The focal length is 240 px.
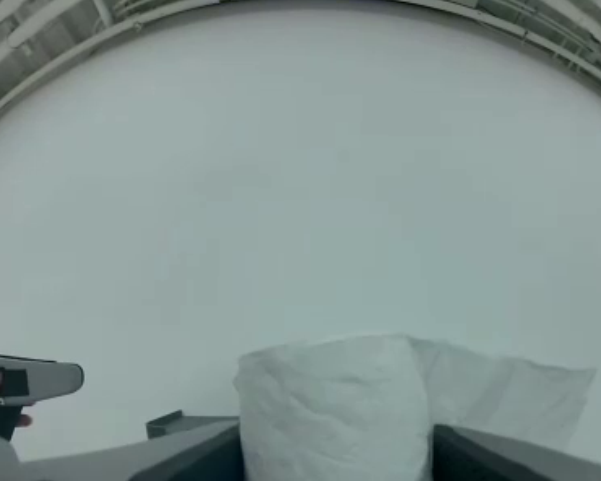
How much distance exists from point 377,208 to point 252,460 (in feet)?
1.370

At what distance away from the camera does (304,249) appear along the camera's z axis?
15.74 inches

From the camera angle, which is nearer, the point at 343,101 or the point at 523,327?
the point at 523,327

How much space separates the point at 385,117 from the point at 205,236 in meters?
0.462

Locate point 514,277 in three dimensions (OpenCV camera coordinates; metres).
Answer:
(0.393, 0.047, 0.351)

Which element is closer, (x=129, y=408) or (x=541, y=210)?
(x=129, y=408)

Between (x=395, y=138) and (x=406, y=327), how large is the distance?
0.398m

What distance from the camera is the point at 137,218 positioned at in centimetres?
46.6

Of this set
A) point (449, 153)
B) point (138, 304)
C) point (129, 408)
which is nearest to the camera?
point (129, 408)

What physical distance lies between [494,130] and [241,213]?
643 mm

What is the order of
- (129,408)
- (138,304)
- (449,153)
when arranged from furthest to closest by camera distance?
(449,153) > (138,304) > (129,408)

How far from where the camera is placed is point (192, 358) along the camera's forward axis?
0.330 m

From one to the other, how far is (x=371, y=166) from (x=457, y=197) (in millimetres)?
180

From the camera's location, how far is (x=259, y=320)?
35.0 centimetres

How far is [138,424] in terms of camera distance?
28.3 centimetres

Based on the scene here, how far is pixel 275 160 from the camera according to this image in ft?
1.621

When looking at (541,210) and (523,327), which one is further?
(541,210)

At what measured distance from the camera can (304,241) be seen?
40.6 cm

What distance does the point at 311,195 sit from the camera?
0.448 metres

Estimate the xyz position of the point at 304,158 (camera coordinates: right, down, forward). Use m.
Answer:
(0.006, -0.161, 0.491)

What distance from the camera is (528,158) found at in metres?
0.477

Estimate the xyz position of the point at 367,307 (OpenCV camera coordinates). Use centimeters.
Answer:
(10.1, 9.9, 34.7)

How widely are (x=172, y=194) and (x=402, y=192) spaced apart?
1.438 ft
